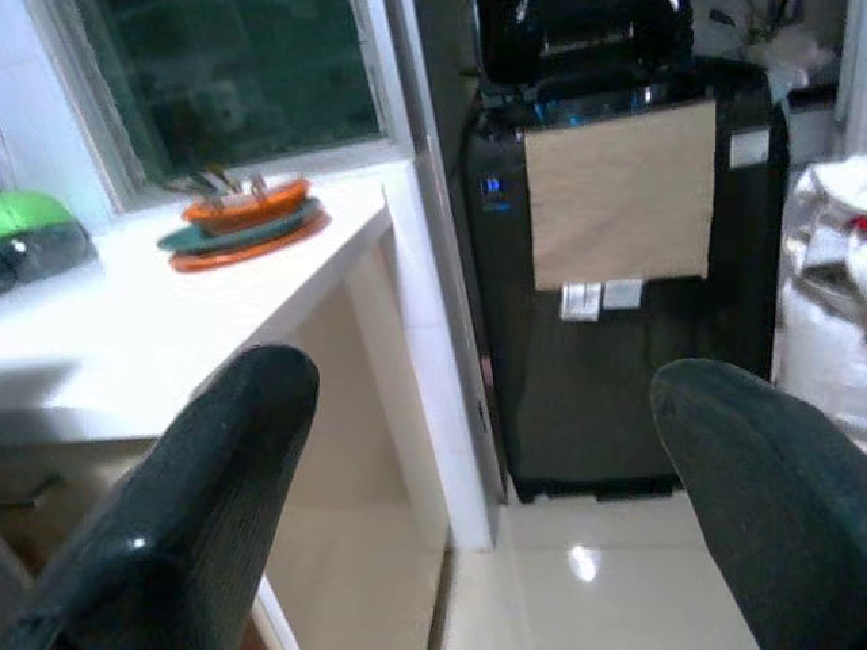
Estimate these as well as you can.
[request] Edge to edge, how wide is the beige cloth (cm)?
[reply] approximately 30.4 cm
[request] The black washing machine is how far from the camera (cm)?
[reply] approximately 99.9 cm
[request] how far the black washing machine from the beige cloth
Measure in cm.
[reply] approximately 14.3 cm
